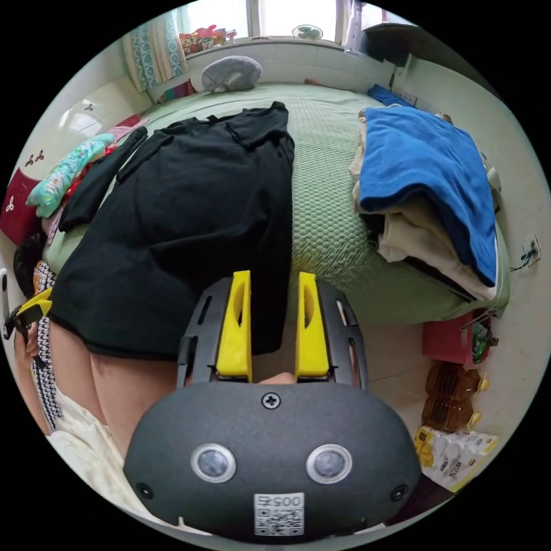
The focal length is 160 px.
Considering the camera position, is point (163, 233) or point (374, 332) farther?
point (374, 332)

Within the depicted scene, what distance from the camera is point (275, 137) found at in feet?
0.650

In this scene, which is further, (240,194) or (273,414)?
(240,194)

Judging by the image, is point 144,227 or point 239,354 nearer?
point 239,354

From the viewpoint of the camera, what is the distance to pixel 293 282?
173 millimetres

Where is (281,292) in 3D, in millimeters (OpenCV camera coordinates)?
(5, 16, 172)

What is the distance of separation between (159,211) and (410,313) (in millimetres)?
389

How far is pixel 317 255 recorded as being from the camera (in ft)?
0.542

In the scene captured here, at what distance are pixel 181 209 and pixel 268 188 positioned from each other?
11.6cm

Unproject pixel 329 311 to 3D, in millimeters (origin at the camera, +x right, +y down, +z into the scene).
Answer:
(29, 18, 84)

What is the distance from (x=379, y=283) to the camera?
0.168 meters

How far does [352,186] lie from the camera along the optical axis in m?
0.182

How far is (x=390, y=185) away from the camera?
83mm

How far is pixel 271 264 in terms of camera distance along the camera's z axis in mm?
164

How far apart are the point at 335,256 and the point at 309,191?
0.086 m

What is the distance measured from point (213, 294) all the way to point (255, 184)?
153 millimetres

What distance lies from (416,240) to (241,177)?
213 mm

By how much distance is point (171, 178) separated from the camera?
0.204 meters

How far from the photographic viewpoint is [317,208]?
0.170 metres

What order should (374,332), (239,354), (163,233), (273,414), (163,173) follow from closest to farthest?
(273,414) → (239,354) → (163,233) → (163,173) → (374,332)

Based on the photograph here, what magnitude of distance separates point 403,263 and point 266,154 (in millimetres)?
239

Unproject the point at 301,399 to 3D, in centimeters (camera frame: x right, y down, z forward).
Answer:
(0.8, 4.1, 4.4)

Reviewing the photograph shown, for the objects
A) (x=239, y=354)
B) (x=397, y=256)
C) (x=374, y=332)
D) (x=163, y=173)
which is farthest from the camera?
(x=374, y=332)
